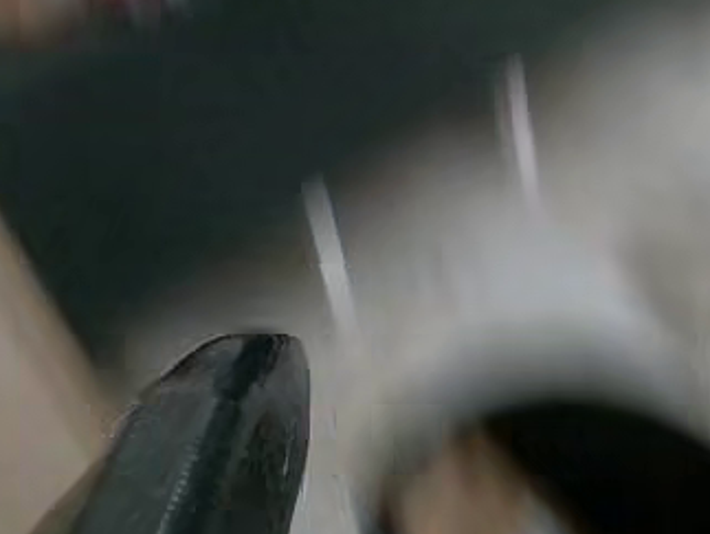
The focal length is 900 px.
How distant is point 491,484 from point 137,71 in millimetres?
514

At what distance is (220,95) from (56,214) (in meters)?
0.202

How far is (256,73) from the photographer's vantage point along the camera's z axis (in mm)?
952

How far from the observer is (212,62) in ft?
3.004

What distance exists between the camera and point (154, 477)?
0.223 feet

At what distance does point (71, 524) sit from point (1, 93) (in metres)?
0.830

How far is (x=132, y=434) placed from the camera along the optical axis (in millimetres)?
74

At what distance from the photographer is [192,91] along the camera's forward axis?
3.010ft

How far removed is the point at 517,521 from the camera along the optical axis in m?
0.803

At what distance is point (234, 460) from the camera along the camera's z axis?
0.235 feet

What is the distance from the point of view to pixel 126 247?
948 millimetres

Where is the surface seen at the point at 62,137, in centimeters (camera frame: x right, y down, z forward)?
(-27.1, -12.2, 86.4)

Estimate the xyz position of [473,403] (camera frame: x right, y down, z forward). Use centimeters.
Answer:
(10.8, 12.2, 79.4)

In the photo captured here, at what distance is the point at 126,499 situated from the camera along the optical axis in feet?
0.218

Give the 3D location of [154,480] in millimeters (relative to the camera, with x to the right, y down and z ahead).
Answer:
(-15, 16, 68)
